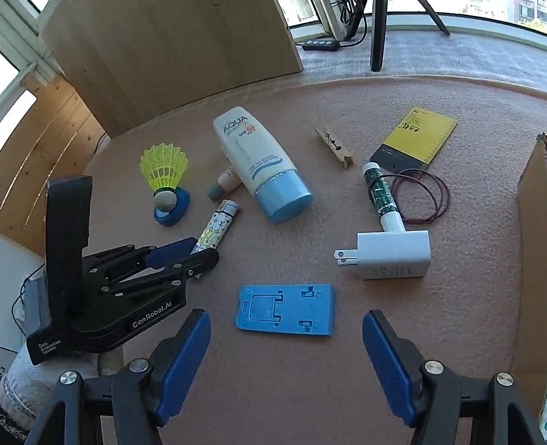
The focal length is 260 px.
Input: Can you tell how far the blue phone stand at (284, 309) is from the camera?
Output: 18.8 cm
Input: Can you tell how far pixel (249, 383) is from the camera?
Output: 17.5 cm
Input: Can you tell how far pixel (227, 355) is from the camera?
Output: 19.3 cm
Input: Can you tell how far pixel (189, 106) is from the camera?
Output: 45.5 cm
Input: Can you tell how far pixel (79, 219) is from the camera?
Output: 11.5 cm
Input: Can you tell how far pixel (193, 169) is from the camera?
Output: 33.5 cm
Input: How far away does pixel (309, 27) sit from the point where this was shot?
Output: 40.2 cm
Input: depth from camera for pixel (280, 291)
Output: 19.7 cm
